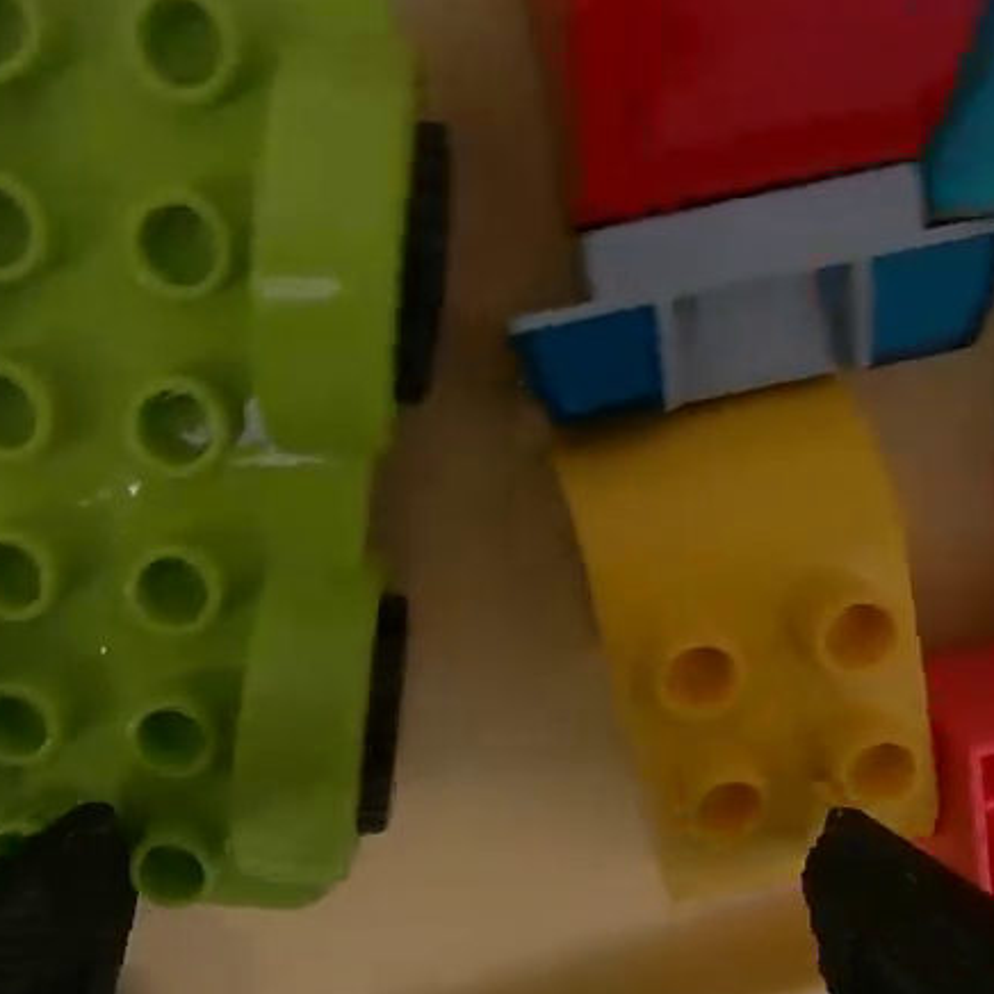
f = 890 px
Question: If the blue block seen at <935, 288> tows the yellow curved block seen at <739, 527> behind it, which way is the pair heading in the image, right or left?
Answer: Right

Question: If you covered the right half of this photo with your hand, would most of the blue block seen at <935, 288> still be visible?
Answer: No

Question: If the image is covered over from the top downward, is the yellow curved block seen at <739, 527> hidden before the red block seen at <712, 87>?
Answer: No

